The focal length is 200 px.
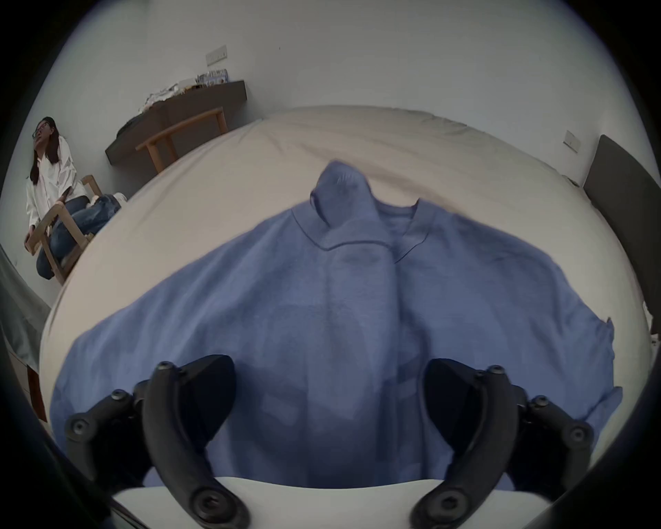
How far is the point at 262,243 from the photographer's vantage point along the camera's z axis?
138 mm

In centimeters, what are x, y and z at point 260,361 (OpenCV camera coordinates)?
(-3.7, 5.1, 9.1)

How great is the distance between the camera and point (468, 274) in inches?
4.61

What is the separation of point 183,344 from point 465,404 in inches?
5.81

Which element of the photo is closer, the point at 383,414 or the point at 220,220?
the point at 383,414

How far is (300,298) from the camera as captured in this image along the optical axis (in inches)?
4.36

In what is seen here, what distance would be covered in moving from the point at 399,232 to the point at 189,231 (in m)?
0.21

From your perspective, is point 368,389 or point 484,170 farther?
point 484,170

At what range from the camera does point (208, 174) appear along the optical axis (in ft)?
0.91

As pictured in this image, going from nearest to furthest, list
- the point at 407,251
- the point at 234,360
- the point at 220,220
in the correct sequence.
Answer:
the point at 234,360 → the point at 407,251 → the point at 220,220

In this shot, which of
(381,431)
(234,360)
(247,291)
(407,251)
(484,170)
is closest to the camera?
(381,431)

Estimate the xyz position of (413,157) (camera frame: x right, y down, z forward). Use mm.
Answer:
(138, -181, 277)

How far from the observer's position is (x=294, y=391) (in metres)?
0.08

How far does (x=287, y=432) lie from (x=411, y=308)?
94mm

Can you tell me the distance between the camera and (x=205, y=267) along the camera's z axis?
0.13 meters

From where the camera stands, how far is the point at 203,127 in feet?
2.05

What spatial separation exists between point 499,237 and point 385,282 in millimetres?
126

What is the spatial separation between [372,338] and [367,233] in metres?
0.06

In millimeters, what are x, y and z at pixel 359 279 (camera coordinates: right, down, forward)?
(16, 8, 104)

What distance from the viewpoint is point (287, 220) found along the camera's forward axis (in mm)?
151

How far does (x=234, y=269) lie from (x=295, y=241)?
4.8 centimetres

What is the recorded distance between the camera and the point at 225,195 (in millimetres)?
217

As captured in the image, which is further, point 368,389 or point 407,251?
point 407,251
